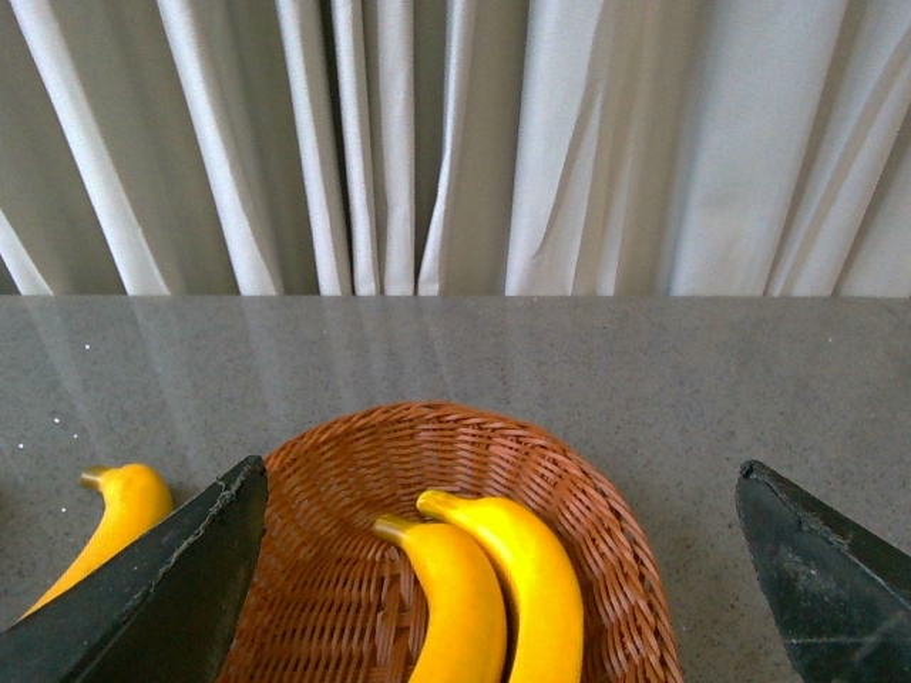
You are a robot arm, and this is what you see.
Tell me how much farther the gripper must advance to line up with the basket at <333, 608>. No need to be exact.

13 centimeters

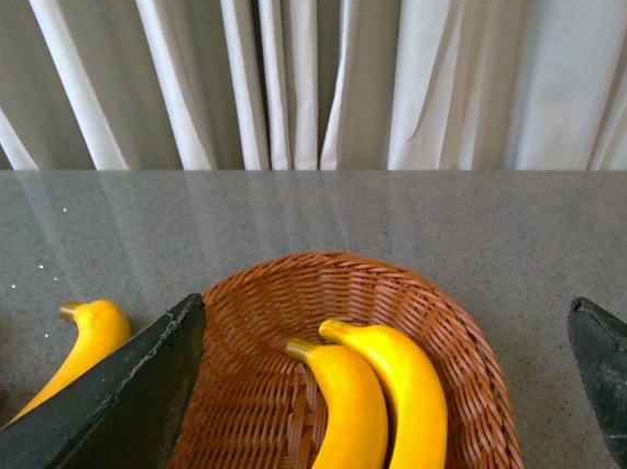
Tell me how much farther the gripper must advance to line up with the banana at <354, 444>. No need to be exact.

8 centimeters

